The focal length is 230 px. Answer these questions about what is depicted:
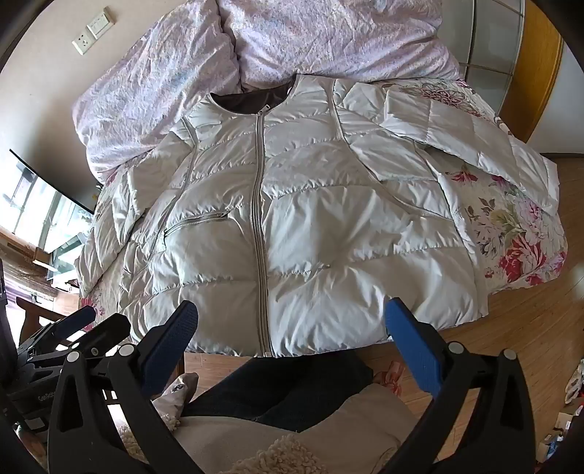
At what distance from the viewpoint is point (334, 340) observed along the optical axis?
0.727ft

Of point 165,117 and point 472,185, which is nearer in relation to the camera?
point 472,185

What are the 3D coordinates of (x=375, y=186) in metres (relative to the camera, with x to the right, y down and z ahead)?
(0.117, -0.069, 0.293)

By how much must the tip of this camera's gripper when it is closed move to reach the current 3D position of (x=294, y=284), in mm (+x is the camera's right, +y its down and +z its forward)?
(2, 21, 132)

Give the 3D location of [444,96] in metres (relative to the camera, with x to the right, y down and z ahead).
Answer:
(0.349, -0.320, 0.347)

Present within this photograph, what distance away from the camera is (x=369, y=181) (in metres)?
0.30

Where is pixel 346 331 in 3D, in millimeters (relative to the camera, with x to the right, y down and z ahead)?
(60, 102, 221)

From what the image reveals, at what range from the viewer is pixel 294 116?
393 mm

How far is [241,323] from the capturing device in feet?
0.83

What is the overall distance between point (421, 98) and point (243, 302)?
51.5 cm

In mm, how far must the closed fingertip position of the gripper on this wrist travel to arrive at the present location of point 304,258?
146

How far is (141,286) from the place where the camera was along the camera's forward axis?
0.34 m

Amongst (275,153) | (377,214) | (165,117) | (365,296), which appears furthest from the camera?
(165,117)

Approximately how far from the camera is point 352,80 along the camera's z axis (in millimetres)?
400

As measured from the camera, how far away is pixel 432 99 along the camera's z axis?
35.0cm

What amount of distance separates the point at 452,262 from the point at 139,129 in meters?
0.74

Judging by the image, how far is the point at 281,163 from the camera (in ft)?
1.14

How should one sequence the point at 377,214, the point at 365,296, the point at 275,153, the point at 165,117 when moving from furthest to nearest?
the point at 165,117
the point at 275,153
the point at 377,214
the point at 365,296

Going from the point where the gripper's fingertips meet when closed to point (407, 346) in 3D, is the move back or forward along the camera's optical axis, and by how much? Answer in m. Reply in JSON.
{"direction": "back", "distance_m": 0.052}

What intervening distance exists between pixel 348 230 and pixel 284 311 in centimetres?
12.7

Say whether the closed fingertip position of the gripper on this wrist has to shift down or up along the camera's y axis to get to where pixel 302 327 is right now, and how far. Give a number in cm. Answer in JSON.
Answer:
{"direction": "down", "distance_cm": 6.3}

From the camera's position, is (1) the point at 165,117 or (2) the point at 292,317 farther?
(1) the point at 165,117

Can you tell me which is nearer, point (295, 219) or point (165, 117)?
point (295, 219)

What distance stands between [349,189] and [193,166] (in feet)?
1.04

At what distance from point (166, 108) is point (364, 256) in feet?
1.82

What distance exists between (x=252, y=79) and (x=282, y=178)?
0.31 metres

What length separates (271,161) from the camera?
359 millimetres
